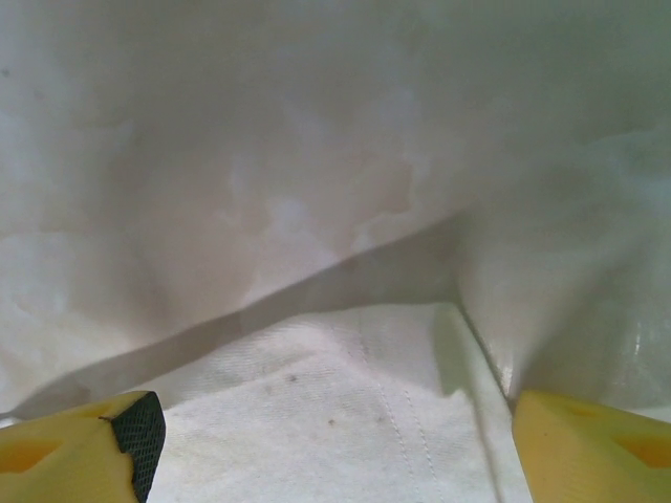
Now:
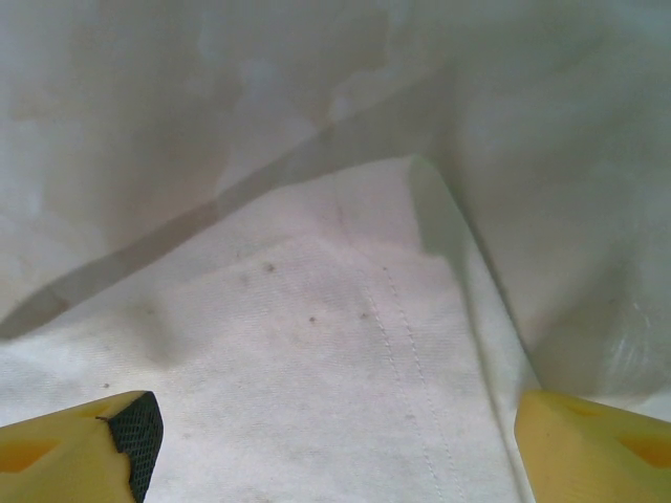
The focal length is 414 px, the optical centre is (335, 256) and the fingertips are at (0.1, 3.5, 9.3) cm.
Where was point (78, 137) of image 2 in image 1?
[105, 251]
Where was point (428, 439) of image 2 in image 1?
out of view
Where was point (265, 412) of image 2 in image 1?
[282, 496]
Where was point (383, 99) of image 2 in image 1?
[404, 237]
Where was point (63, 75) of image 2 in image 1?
[93, 198]
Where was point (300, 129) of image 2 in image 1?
[324, 257]
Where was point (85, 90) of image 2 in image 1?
[114, 212]
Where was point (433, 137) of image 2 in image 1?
[449, 273]
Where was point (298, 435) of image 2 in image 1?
out of view
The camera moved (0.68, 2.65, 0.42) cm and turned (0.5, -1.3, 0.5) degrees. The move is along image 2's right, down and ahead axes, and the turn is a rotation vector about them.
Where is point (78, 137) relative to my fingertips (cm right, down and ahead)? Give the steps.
Match in image 1: (105, 251)
Lens distortion: small
Corrected for the turn = (105, 251) rotated by (-0.5, 1.3, -0.5) degrees = (117, 257)
Disparity in y = 257 - 137 = 120 px
Pixels from centre = 257 - 256 = 1 px
Depth = (focal length × move down - pixels from centre × move ahead) / disparity = (414 × 2.65 - 1 × 0.42) / 120 = (1097.1 - 0.42) / 120 = 1096.68 / 120 = 9.1 cm
Right of the camera = (x - centre x) × depth / focal length = (78 - 335) × 9.1 / 414 = -5.6 cm
Down from the camera = (y - centre y) × depth / focal length = (137 - 256) × 9.1 / 414 = -2.6 cm
From the fingertips = (right, down, depth) - fingertips = (-5.6, -2.6, 9.1) - (0.1, 3.5, 9.3) = (-5.7, -6.1, -0.2) cm
If I closed now, would that point be between the fingertips? no
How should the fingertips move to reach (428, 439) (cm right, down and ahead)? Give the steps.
Match in image 1: out of view, so can't triangulate
Depth ≈ 10.5 cm
Right of the camera = (x - centre x) × depth / focal length = (428 - 335) × 10.5 / 414 = 2.4 cm
Down from the camera = (y - centre y) × depth / focal length = (439 - 256) × 10.5 / 414 = 4.6 cm
From the fingertips = (right, down, depth) - fingertips = (2.4, 4.6, 10.5) - (0.1, 3.5, 9.3) = (2.3, 1.1, 1.2) cm
If I closed now, would that point be between the fingertips? maybe
